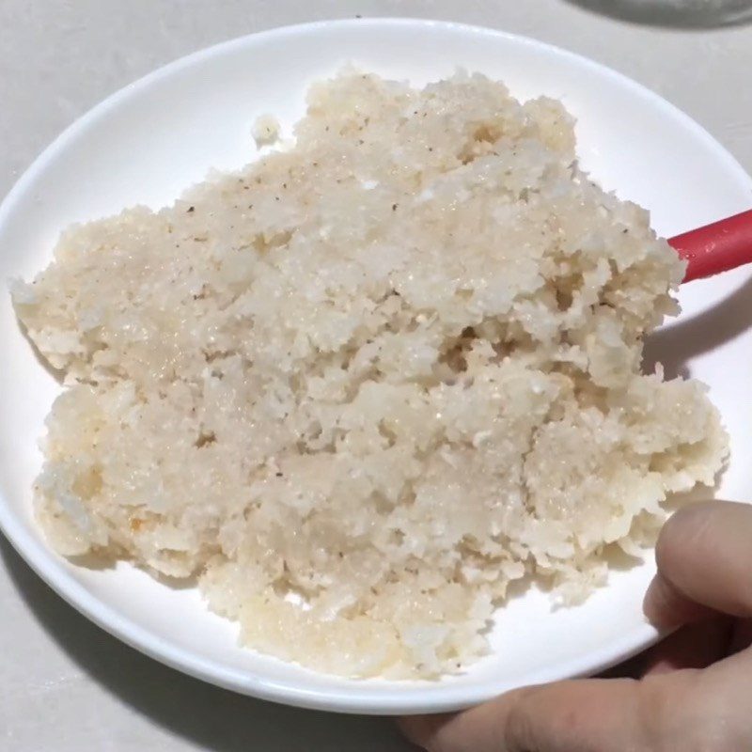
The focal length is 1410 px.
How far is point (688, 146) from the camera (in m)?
0.319
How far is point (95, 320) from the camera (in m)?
0.291
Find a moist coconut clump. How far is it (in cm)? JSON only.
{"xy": [368, 378], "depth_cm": 28.4}
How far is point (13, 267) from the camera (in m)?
0.305
